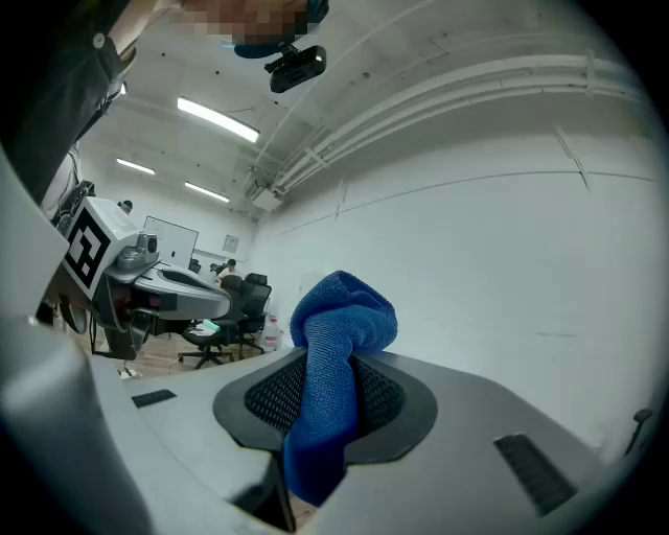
**Question:** From where the camera is, is the point at (325, 177) the more distant one compared to the point at (407, 274)?
[1] Yes
[2] No
**Answer:** [1]

**Question:** Estimate the distance from the camera to the point at (378, 279).
[1] 2.4 m
[2] 1.3 m
[3] 4.2 m
**Answer:** [2]

**Question:** The point at (233, 235) and the point at (318, 280): which is further from the camera?
[1] the point at (233, 235)
[2] the point at (318, 280)
**Answer:** [1]

**Question:** Depth-wise, the point at (209, 172) or the point at (315, 275): which comes first?
[1] the point at (209, 172)
[2] the point at (315, 275)
**Answer:** [2]

**Question:** Give an estimate of the distance between the point at (315, 275) and the point at (407, 274).
[1] 0.6 m
[2] 1.0 m
**Answer:** [2]

